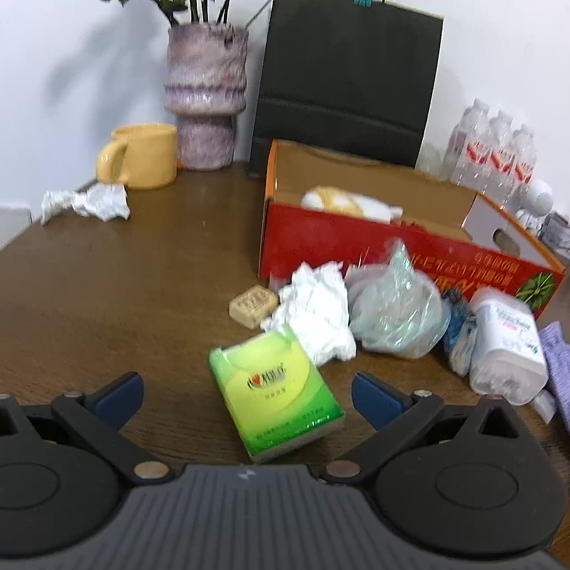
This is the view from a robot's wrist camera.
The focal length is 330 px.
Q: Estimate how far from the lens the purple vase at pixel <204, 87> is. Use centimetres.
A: In camera coordinates, the purple vase at pixel <204, 87> has a depth of 40.5 centimetres.
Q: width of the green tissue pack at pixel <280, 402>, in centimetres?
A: For the green tissue pack at pixel <280, 402>, the width is 4.9 centimetres.
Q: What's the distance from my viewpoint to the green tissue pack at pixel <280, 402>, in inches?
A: The distance from the camera to the green tissue pack at pixel <280, 402> is 6.1 inches.
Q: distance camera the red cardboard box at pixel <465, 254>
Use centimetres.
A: The depth of the red cardboard box at pixel <465, 254> is 22.9 centimetres.
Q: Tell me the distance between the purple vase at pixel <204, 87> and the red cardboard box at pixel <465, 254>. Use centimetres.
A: The red cardboard box at pixel <465, 254> lies at a distance from the purple vase at pixel <204, 87> of about 40.1 centimetres.
